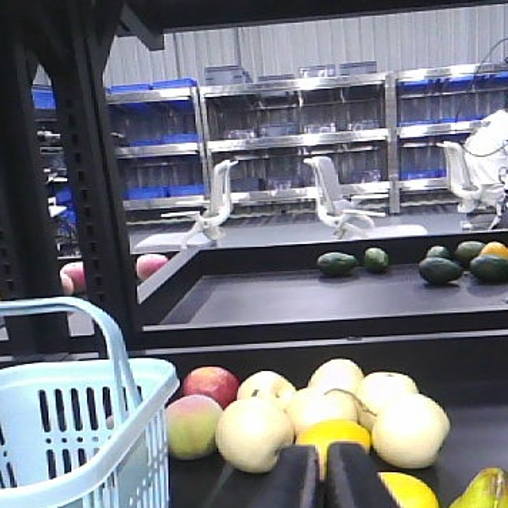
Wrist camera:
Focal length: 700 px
**Question:** how far to strafe and how far to raise or lower to aim at the basket at [16, 500]
**Answer:** Needs 18.8 centimeters to the left and 19.6 centimeters down to point at the basket at [16, 500].

